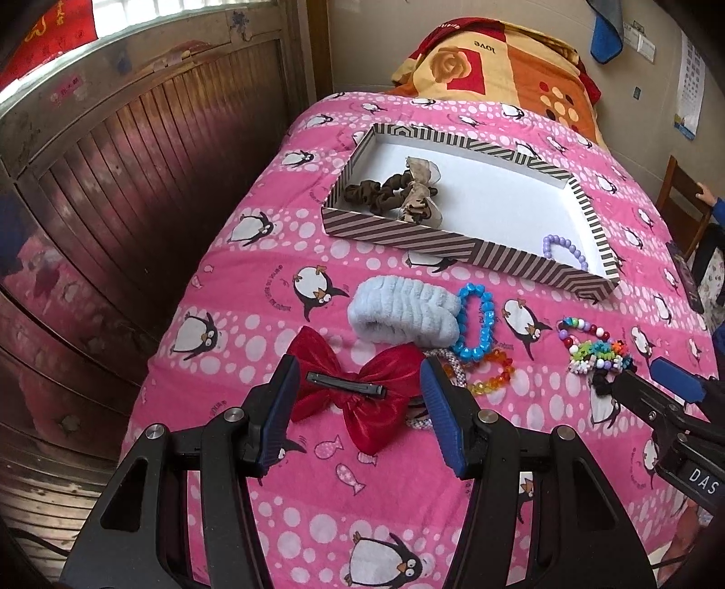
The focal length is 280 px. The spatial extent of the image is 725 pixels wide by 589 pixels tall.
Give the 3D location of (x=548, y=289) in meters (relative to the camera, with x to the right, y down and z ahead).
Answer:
(0.196, -0.007, 0.241)

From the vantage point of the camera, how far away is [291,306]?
0.23 metres

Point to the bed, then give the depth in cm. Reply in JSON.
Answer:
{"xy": [254, 290], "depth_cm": 24.4}

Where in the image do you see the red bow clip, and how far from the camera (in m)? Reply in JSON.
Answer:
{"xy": [358, 394], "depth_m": 0.175}

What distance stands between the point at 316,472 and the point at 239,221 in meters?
0.27

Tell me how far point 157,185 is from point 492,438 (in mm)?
433

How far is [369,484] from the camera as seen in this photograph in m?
0.16

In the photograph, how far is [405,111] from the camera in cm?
44.9

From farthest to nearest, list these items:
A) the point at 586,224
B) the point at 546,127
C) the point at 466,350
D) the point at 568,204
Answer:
the point at 546,127 > the point at 568,204 > the point at 586,224 > the point at 466,350

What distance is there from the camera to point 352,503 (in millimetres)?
149

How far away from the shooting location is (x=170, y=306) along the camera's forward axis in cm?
35.8

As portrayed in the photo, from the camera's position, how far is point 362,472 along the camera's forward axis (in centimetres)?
16.2

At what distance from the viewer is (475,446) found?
68 millimetres

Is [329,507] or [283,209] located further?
[283,209]

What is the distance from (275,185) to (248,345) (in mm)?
210

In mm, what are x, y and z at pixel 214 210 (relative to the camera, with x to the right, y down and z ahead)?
(-259, -156, 438)

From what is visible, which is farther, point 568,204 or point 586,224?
point 568,204

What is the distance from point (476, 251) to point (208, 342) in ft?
0.82

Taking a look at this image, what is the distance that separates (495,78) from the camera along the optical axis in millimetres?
436
